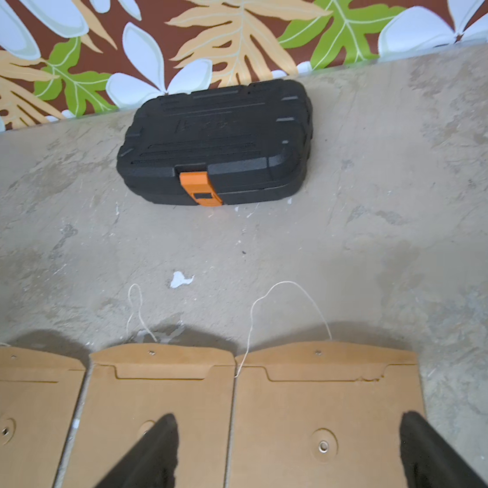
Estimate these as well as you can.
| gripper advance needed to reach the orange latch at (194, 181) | 29.6 cm |
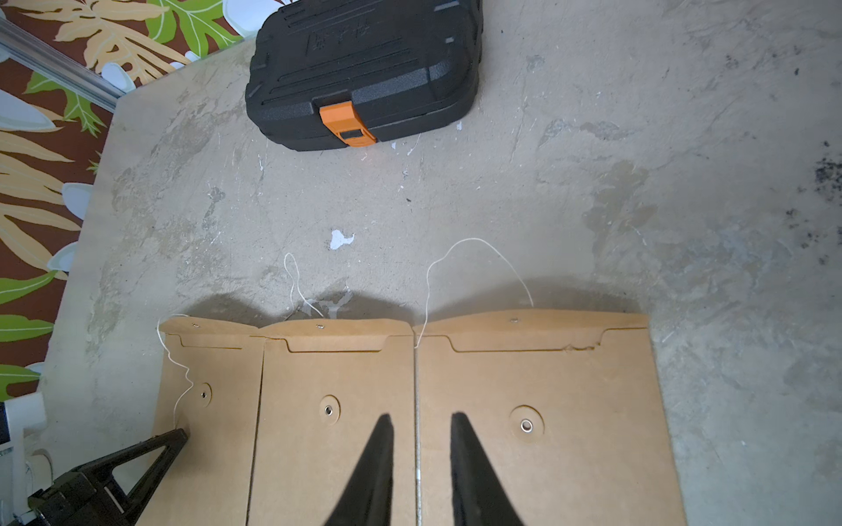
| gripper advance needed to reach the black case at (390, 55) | 24.1 cm |
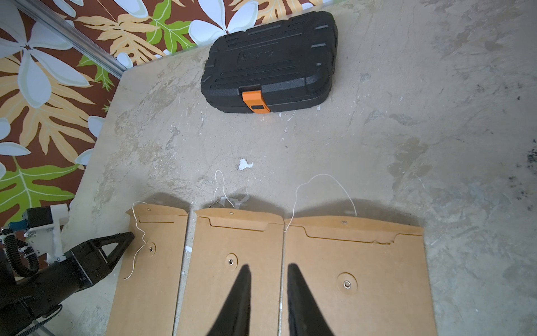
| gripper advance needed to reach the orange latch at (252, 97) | 28.1 cm |
